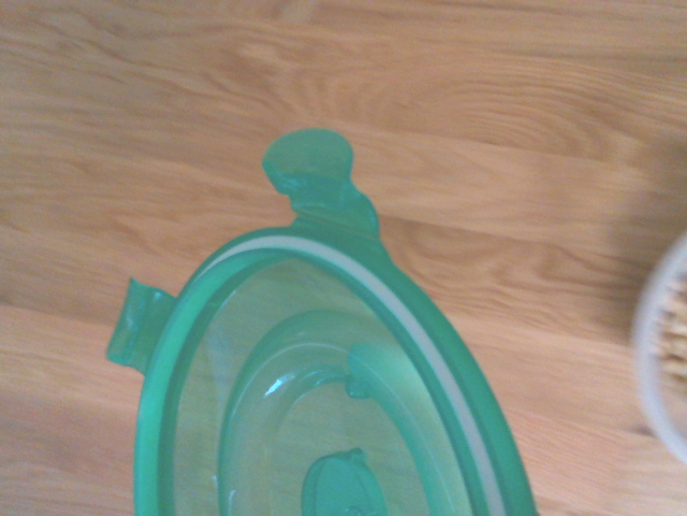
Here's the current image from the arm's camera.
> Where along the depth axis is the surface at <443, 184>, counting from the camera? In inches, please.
14.8
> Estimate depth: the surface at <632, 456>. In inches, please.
15.0
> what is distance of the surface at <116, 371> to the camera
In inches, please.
16.4
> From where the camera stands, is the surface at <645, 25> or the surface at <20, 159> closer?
surface at <645, 25>
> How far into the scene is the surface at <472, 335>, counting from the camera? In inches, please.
15.1
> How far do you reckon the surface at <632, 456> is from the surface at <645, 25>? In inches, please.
9.5
